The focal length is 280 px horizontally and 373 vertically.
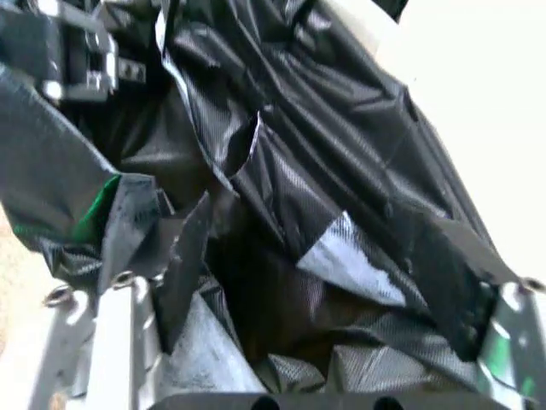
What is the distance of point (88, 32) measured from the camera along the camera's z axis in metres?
0.174

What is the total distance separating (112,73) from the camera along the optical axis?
192mm

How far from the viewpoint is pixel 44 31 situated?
159 millimetres

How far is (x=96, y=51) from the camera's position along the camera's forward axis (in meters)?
0.183
